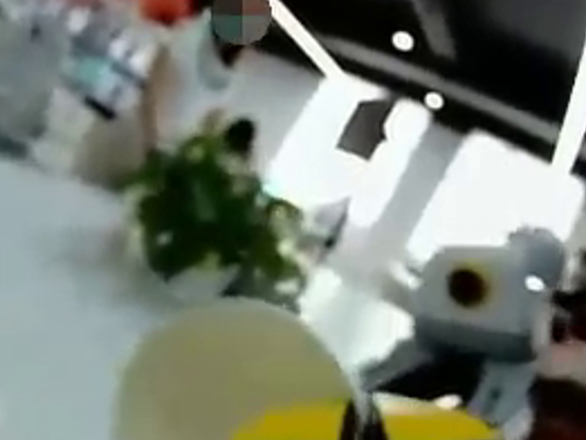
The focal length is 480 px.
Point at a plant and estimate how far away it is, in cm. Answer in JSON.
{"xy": [203, 209], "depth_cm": 75.8}
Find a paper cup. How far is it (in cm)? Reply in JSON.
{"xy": [239, 360], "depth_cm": 11.3}
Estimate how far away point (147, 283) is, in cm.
85.6
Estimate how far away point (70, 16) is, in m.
4.157
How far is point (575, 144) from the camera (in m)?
4.282
